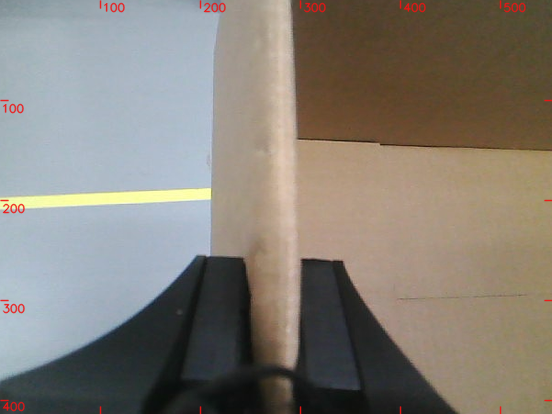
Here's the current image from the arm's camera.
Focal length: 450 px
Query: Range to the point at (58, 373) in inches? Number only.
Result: 2.5
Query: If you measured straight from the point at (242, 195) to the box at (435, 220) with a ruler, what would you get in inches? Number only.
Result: 11.1
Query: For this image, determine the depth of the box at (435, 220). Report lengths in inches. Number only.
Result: 14.4
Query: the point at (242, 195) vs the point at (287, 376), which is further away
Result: point at (242, 195)
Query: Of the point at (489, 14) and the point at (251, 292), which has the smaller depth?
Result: point at (251, 292)
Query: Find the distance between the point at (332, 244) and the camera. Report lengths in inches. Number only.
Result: 13.3
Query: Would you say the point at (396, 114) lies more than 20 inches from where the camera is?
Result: No
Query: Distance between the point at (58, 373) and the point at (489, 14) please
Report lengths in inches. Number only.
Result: 9.9
